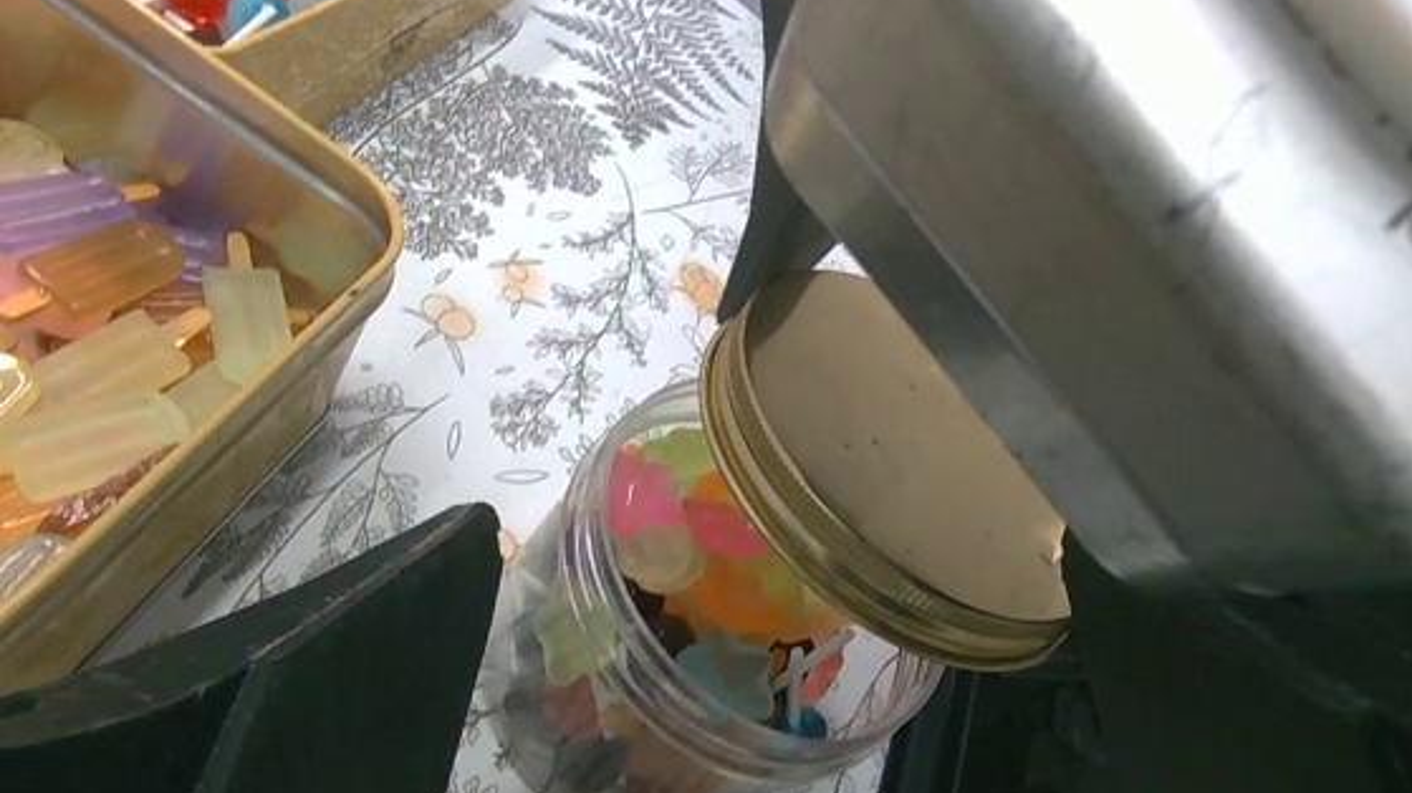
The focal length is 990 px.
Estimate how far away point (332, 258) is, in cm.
21.0
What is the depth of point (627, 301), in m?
0.305
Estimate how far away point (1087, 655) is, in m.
0.138
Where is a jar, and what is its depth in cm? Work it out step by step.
Pixel: (703, 642)
Edges: (614, 429), (872, 749)
Size in the image = sqrt((872 - 614)**2 + (749 - 429)**2) = 411 px
True size ~ 8.1 cm
Depth = focal length * true size / size in the image = 990 * 8.1 / 411 = 19.5 cm
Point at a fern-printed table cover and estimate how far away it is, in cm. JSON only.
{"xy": [564, 157], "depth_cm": 32.7}
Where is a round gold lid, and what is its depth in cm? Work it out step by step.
Pixel: (885, 491)
Edges: (740, 311), (1024, 663)
Size in the image = sqrt((1024 - 740)**2 + (663 - 311)**2) = 452 px
True size ~ 7.7 cm
Depth = focal length * true size / size in the image = 990 * 7.7 / 452 = 16.9 cm
